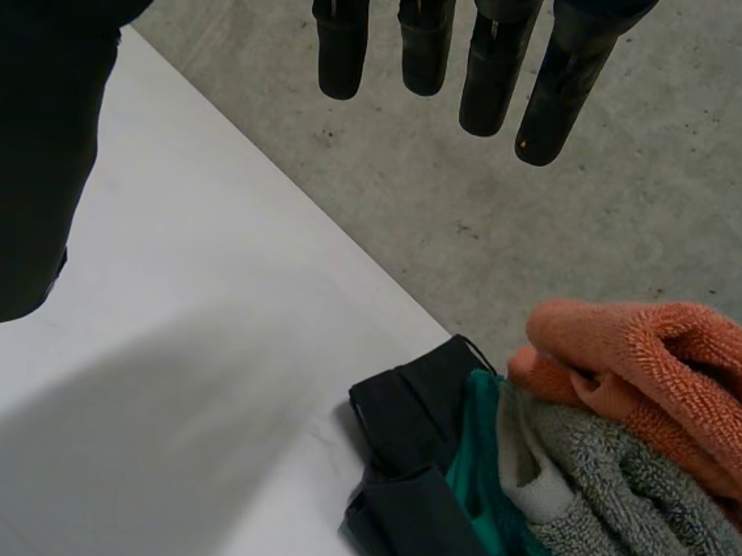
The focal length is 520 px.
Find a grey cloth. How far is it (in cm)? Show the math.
Position in the image: (654, 508)
Edge pixels: (607, 524), (676, 464)
Apparent size = √((676 − 607)² + (524 − 464)²) = 91 px
Actual size ≈ 3.7 cm
Depth = focal length × actual size / apparent size = 520 × 3.7 / 91 = 21.1 cm
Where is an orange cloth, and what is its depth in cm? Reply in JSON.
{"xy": [677, 387], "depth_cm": 19.4}
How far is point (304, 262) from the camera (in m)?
0.483
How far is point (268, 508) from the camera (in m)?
0.236
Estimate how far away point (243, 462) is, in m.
0.247
